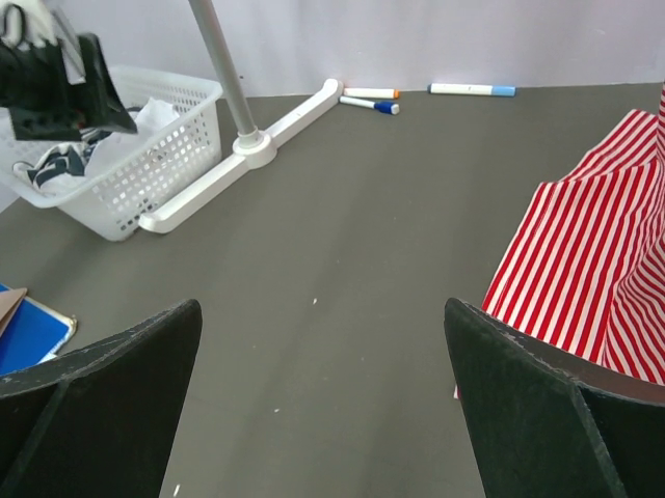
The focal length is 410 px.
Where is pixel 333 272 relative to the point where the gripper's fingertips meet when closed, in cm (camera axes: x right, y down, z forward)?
(0.4, 0.0, 25.8)

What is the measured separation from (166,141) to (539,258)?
42.1cm

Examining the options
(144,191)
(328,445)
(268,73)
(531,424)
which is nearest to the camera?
(531,424)

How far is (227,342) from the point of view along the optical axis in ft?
1.235

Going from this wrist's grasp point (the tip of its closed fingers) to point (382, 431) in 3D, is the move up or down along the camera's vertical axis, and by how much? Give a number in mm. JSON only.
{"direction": "down", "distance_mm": 109}

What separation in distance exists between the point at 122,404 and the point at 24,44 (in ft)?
1.638

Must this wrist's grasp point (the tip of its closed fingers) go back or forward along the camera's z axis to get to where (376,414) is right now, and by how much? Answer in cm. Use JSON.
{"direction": "forward", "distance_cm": 15.3}

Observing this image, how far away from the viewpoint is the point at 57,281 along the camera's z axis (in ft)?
1.615

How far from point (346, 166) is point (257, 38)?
0.298m

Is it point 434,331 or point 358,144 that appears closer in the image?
point 434,331

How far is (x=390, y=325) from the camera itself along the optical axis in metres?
0.352

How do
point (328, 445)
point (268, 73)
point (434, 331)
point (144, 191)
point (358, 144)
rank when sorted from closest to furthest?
point (328, 445), point (434, 331), point (144, 191), point (358, 144), point (268, 73)

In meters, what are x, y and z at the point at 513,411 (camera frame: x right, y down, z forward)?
(0.042, 0.037, 0.094)

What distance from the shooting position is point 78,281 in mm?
483

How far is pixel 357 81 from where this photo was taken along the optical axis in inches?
25.30

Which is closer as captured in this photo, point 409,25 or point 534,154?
point 534,154

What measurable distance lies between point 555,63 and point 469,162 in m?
0.202

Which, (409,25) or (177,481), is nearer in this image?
(177,481)

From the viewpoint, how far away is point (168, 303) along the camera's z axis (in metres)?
0.427

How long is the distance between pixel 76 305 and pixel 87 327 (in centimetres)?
4.5

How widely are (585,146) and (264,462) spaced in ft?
1.501

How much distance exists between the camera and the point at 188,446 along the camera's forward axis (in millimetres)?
317

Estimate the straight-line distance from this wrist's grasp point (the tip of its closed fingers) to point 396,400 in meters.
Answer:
0.189

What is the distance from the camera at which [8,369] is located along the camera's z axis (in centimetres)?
40.7

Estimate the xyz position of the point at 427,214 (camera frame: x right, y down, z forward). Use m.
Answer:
(0.101, -0.041, 0.432)

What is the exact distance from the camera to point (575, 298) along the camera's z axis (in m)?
0.325

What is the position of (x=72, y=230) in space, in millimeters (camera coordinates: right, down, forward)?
(-363, -30, 562)
